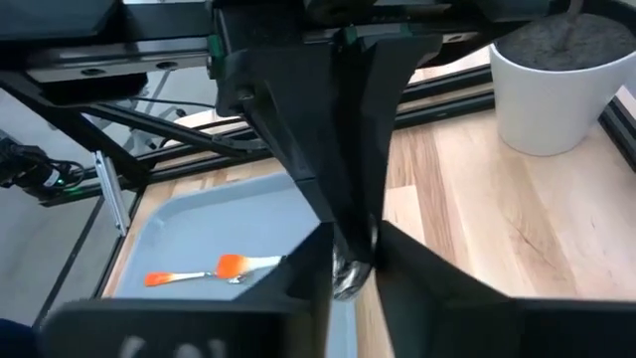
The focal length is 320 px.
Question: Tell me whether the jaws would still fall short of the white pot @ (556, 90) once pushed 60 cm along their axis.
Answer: No

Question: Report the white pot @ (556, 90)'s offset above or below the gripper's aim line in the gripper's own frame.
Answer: Up by 0.027 m

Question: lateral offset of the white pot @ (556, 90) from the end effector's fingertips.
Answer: Right by 0.225 m

